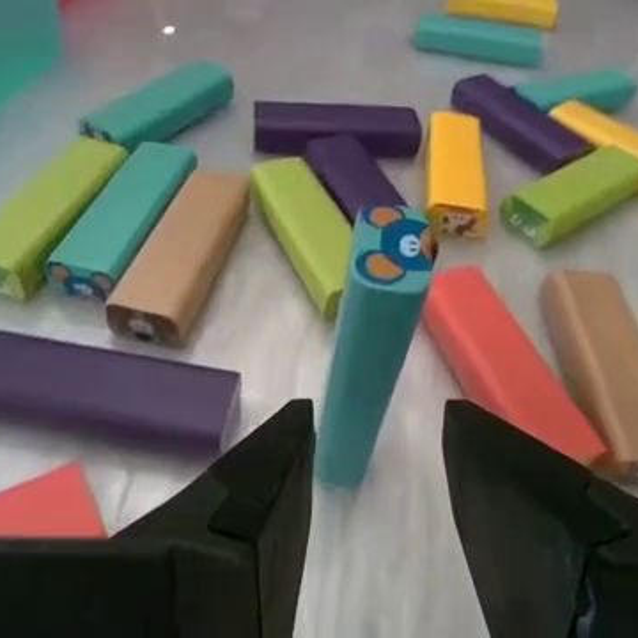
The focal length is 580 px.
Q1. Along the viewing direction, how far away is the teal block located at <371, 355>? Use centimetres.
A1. About 11.4 cm

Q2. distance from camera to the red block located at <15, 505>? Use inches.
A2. About 5.1 in

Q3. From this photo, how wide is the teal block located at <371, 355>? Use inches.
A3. About 0.6 in

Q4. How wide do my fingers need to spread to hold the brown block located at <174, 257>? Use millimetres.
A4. About 26 mm

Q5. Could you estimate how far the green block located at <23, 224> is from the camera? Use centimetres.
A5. About 19.3 cm

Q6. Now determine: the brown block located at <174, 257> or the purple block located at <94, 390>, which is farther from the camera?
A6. The brown block

